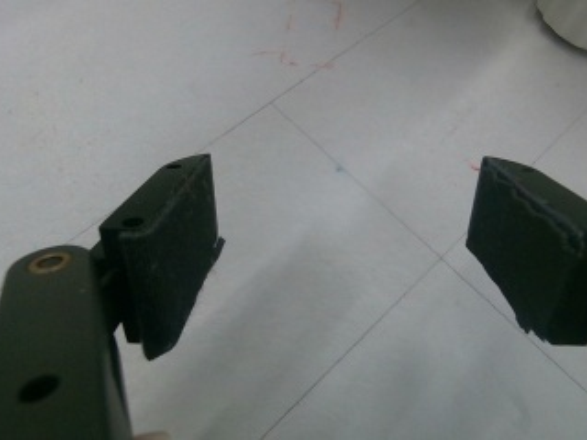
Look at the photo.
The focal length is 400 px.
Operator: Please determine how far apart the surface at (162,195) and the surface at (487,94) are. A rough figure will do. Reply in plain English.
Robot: Best guess: 145 millimeters.
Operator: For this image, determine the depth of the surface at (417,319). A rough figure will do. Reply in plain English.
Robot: Roughly 128 millimeters.
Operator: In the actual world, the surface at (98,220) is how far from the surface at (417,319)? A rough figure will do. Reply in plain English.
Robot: Close to 117 millimeters.
